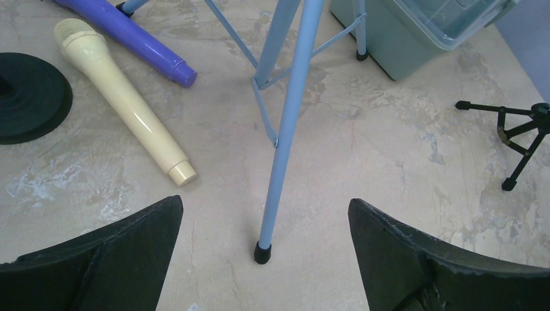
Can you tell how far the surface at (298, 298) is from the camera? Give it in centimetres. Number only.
33

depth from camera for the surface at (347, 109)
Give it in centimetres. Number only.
44

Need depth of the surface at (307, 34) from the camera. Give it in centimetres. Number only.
20

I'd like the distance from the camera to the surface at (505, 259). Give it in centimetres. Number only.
43

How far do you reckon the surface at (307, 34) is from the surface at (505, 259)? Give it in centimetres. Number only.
47

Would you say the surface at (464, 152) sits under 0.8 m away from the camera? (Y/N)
Y

